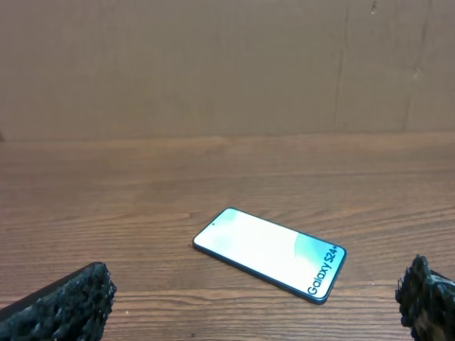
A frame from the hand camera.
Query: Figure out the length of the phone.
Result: 15.7 cm
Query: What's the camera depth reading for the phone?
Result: 31.7 cm
